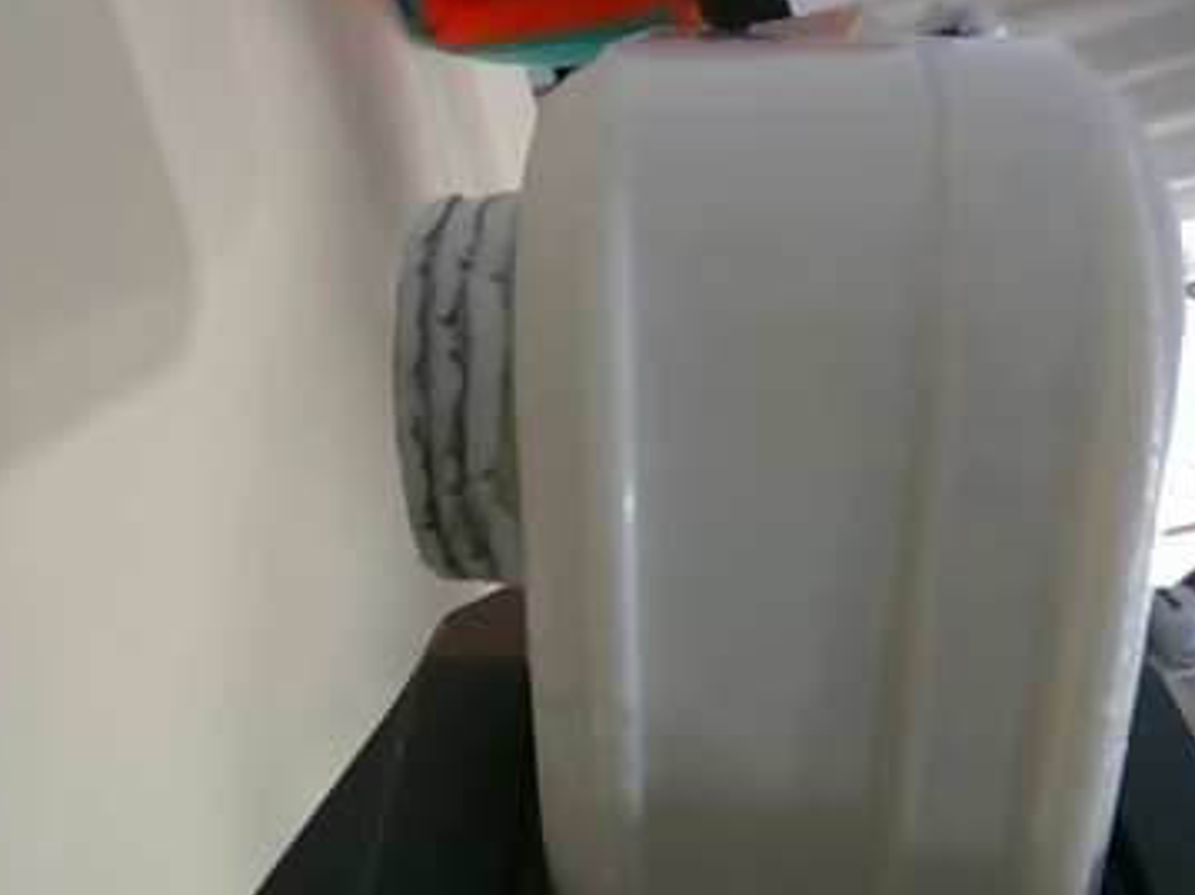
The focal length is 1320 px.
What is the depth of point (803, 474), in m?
0.06
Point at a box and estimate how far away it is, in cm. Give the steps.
Location: (817, 720)
Opposite edges: (534, 678), (1136, 678)
Size in the image = 1136 - 534 = 602 px
Real size ≈ 2.6 cm
Depth = focal length · real size / size in the image = 1320 · 2.6 / 602 = 5.7 cm
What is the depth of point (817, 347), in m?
0.06
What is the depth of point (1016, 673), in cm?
5.6
